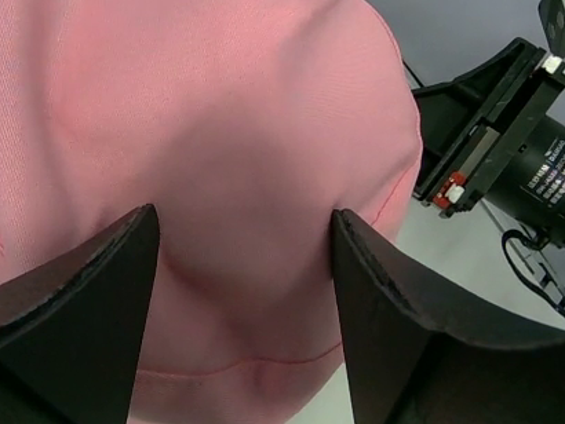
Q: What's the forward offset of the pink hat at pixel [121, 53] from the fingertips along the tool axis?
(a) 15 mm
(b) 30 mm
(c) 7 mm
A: (b)
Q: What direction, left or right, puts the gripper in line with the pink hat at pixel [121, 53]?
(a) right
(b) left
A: (b)
